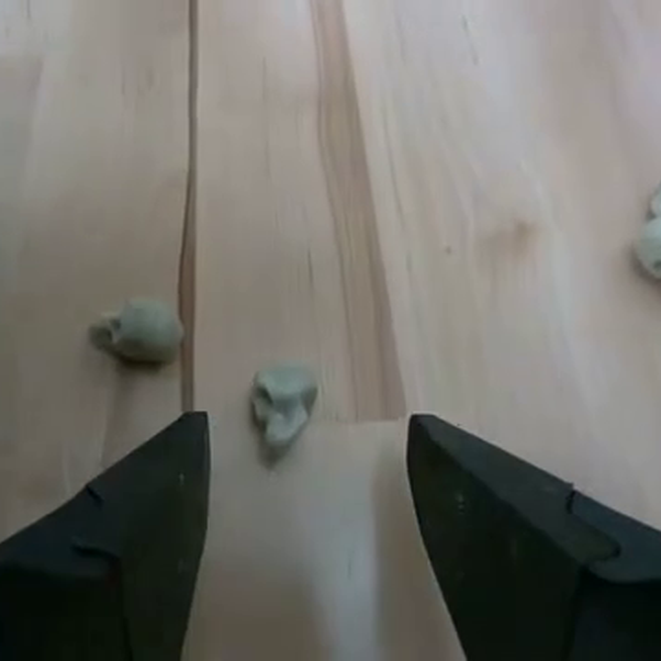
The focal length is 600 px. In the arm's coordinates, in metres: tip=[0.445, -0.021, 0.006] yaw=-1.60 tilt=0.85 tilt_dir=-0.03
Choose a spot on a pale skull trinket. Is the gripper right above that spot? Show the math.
Pale skull trinket: at (285, 404)
Going straight down, the gripper lands at: (308, 454)
Gap right in the picture: about -0.004 m
Gap up in the picture: about 0.009 m
Picture right, in the arm's axes = (cos(yaw), sin(yaw)) = (cos(-1.60), sin(-1.60)) = (-0.029, -1.000)
Picture up, in the arm's axes = (-sin(yaw), cos(yaw)) = (1.000, -0.029)
Move = gap right * picture right + gap up * picture up = -0.004 * (-0.029, -1.000) + 0.009 * (1.000, -0.029) = (0.009, 0.004) m
New position = tip + move = (0.445, -0.021) + (0.009, 0.004) = (0.454, -0.017) m
Length of the move = sqrt(0.009^2 + 0.004^2) = 0.010 m
Lined up (within 0.02 m)? 0.010 < 0.02, so yes
